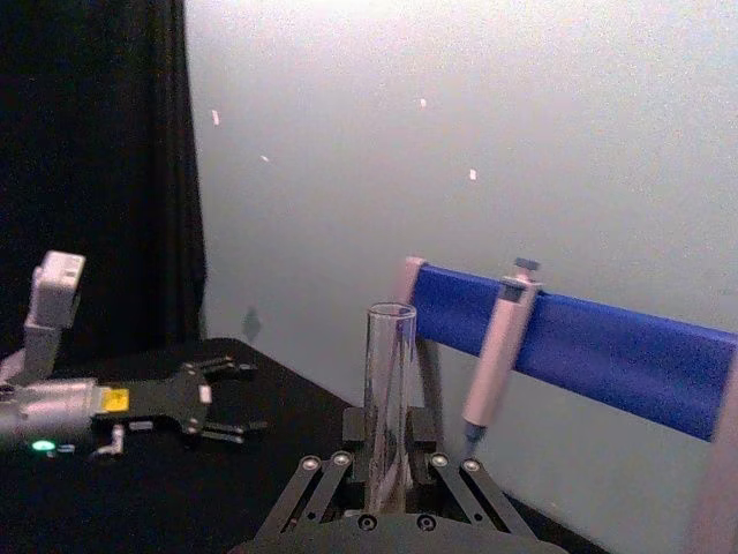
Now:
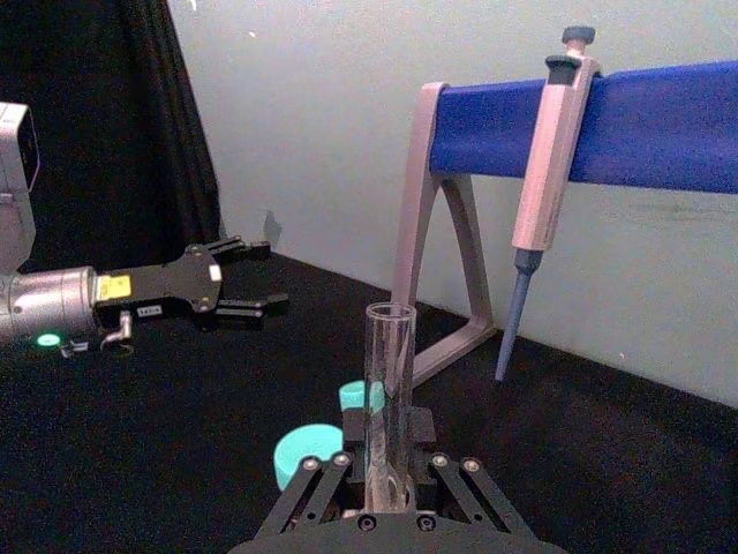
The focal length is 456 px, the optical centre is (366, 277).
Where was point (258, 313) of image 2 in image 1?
[240, 439]
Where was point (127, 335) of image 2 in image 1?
[119, 450]
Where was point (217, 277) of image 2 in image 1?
[206, 399]
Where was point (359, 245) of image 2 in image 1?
[331, 360]
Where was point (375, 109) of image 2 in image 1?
[363, 248]
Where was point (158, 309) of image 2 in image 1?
[149, 425]
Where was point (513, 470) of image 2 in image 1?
out of view
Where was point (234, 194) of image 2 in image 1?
[220, 287]
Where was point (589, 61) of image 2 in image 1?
[533, 287]
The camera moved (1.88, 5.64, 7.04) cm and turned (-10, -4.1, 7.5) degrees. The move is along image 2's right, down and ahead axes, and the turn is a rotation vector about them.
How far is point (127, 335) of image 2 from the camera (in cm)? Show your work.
Same point in image 1: (119, 450)
Lens distortion: small
Without the rotation = (119, 450) rotated by (10, 4.1, -7.5) degrees = (189, 386)
Shift in x = 189 - 127 = 62 px
Pixels from centre = 189 - 366 = -177 px
Depth = (focal length × move right - pixels from centre × move ahead) / shift = (456 × 1.88 - (-177) × 7.04) / 62 = (857.28 - (-1246.08)) / 62 = 2103.36 / 62 = 33.9 cm
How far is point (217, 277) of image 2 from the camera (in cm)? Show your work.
Same point in image 1: (206, 399)
Lens distortion: small
Without the rotation = (206, 399) rotated by (10, 4.1, -7.5) degrees = (258, 332)
Shift in y = 332 - 277 = 55 px
Pixels from centre = 332 - 277 = 55 px
Depth = (focal length × move down - pixels from centre × move ahead) / shift = (456 × 5.64 - 55 × 7.04) / 55 = (2571.84 - 387.2) / 55 = 2184.64 / 55 = 39.7 cm
